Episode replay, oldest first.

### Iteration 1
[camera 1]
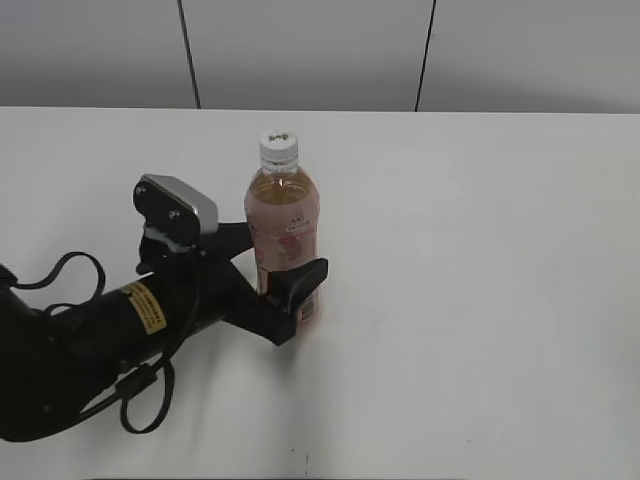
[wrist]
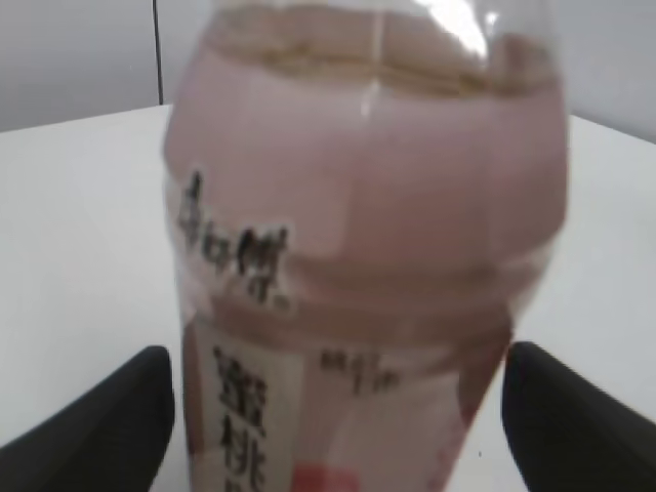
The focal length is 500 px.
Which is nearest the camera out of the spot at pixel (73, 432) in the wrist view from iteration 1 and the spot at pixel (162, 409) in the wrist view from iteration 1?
The spot at pixel (73, 432) in the wrist view from iteration 1.

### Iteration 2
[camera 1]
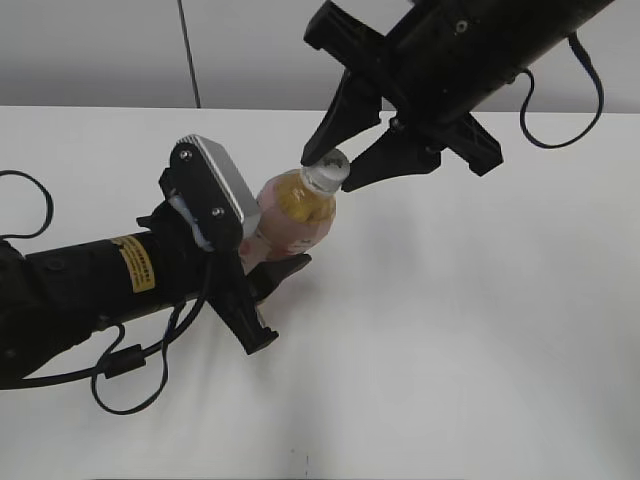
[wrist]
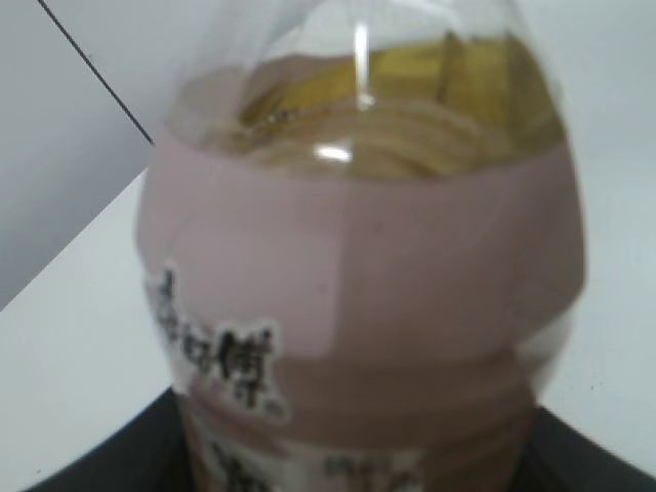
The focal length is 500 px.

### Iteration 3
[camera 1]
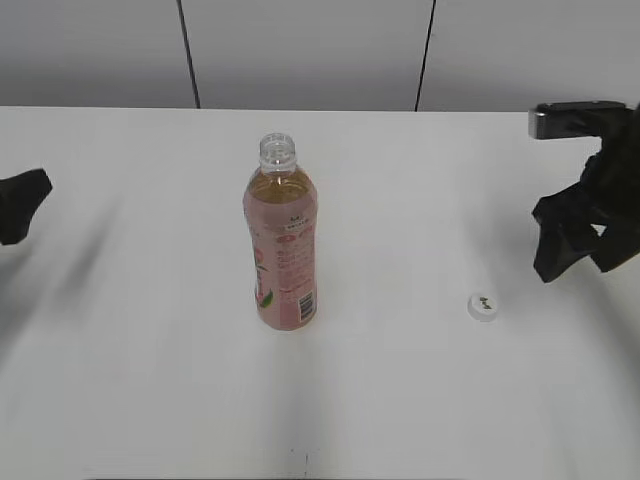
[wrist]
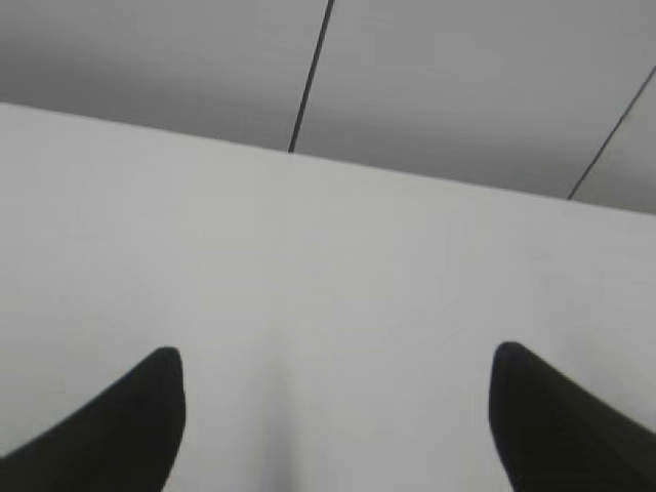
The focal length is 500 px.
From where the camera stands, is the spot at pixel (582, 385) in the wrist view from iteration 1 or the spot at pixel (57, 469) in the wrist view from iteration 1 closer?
The spot at pixel (57, 469) in the wrist view from iteration 1.
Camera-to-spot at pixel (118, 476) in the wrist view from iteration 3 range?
8.6 centimeters.
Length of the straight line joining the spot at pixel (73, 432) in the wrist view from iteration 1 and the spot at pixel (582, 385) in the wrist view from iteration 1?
8.9 centimeters.
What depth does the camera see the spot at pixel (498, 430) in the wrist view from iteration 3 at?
11.5 centimeters.
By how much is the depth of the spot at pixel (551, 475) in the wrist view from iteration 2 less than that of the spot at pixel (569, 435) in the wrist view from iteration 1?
2.2 centimeters.
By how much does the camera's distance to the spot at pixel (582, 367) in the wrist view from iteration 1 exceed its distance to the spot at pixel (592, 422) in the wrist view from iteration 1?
13.8 centimeters.
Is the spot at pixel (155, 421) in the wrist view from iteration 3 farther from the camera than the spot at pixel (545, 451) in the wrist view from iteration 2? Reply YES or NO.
YES.
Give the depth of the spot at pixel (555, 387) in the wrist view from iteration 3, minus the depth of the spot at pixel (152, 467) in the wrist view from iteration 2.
2.2 centimeters.
